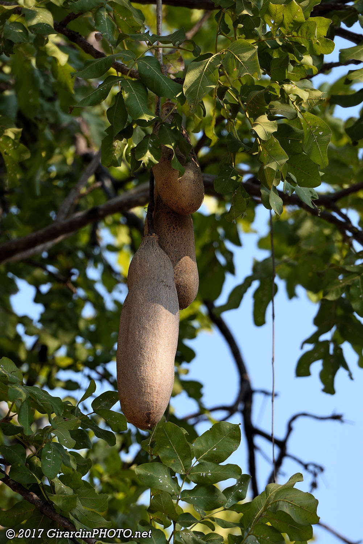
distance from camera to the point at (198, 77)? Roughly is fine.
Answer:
2.0 meters.
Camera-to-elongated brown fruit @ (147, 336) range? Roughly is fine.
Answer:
1.9 meters.
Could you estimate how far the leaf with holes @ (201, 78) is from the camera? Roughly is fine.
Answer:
2.0 meters.
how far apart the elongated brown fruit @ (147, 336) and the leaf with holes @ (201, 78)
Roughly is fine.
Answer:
0.6 meters.
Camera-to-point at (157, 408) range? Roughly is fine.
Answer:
1.9 meters.
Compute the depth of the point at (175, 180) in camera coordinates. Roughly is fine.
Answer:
2.1 meters.
